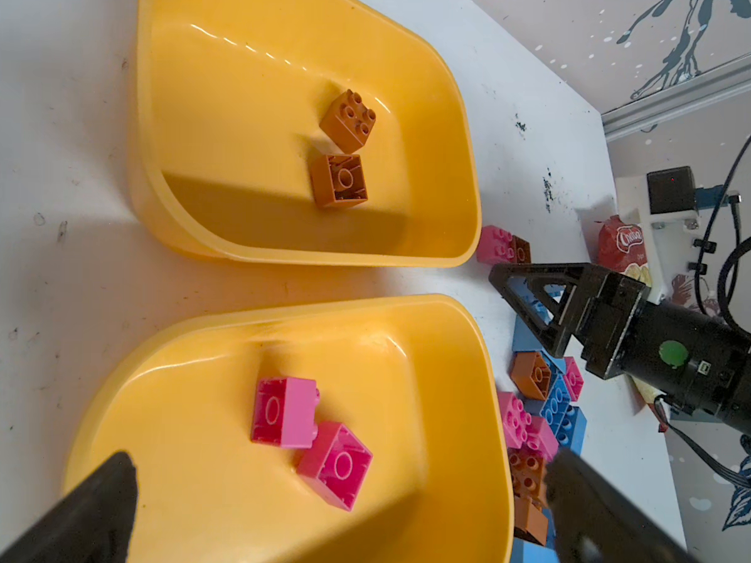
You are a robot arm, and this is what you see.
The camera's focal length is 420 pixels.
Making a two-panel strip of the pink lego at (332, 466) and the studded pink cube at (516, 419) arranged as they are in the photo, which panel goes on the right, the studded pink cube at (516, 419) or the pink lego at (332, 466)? The studded pink cube.
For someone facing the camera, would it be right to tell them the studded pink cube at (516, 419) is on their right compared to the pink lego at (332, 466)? No.
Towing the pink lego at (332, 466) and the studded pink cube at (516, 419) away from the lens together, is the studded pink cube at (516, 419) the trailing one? No.
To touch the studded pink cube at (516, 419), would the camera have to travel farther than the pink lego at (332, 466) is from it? Yes.
